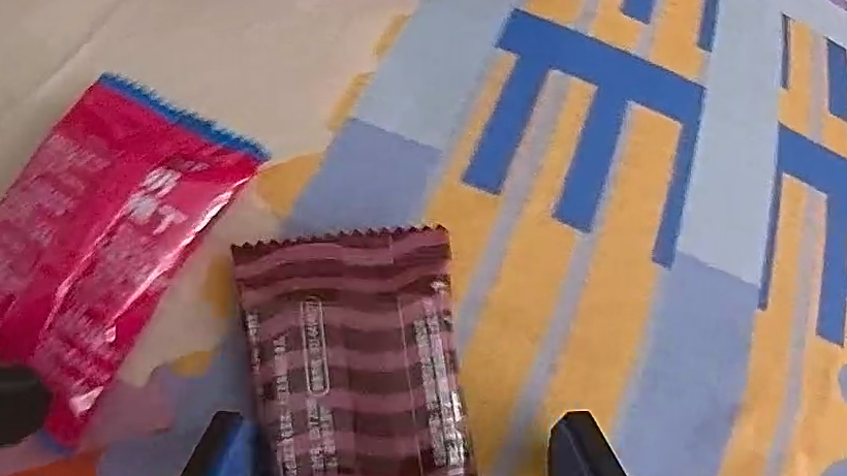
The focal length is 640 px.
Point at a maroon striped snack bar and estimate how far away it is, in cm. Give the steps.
Position in the image: (373, 472)
Edges: (260, 475), (472, 454)
Span in pixels = √((472 − 260)² + (475 − 454)²) = 213 px
True span ≈ 4.0 cm
Depth = focal length × true span / span in pixels = 640 × 4.0 / 213 = 12.0 cm
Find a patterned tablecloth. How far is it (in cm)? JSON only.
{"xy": [755, 327], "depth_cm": 13.6}
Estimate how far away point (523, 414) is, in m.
0.127
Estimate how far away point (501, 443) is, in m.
0.124
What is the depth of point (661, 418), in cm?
12.7
